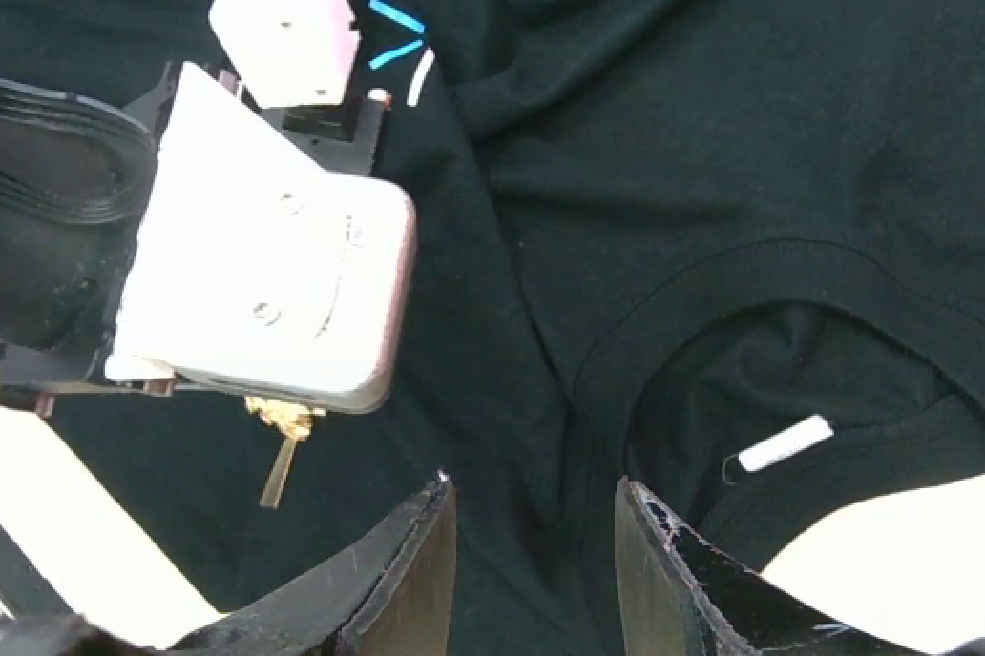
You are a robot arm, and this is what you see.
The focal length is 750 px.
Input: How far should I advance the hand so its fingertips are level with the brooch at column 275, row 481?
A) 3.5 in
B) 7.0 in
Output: A
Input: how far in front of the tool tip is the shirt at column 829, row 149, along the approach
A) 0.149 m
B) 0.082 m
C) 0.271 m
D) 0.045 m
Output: A
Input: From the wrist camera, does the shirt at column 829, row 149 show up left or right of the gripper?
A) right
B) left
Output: A
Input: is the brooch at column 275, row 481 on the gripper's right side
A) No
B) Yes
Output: A
